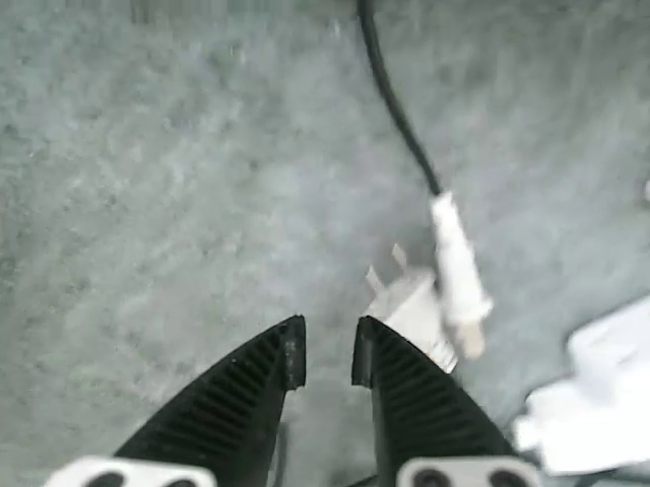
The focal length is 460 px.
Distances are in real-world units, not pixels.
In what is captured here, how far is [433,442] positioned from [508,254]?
0.10 metres

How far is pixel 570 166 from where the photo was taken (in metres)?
0.15

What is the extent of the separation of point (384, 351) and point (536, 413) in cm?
10.5

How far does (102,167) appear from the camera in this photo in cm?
14.4

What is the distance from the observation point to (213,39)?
0.13 meters

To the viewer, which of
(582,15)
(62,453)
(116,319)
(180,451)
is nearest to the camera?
(180,451)

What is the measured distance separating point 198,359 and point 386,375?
105 mm

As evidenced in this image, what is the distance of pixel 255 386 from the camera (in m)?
0.10

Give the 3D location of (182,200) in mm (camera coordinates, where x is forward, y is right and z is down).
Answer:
(150, -50, -14)

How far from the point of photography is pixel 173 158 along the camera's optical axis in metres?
0.14

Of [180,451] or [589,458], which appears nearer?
[180,451]

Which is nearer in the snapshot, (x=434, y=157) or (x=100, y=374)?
(x=434, y=157)

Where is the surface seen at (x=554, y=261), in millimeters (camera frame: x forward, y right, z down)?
(168, 80, 6)

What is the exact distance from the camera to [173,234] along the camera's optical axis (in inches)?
6.12

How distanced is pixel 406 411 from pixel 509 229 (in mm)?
95

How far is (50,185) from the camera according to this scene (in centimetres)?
14.6

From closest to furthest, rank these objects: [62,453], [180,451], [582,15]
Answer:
1. [180,451]
2. [582,15]
3. [62,453]

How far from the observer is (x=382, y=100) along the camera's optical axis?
0.457 ft

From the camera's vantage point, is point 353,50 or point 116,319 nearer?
point 353,50

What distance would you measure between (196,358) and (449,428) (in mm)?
122

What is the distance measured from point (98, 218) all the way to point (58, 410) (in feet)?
0.30

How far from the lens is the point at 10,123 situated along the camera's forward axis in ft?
0.45

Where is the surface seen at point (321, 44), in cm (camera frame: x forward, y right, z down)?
(13.2, -0.4, -5.7)
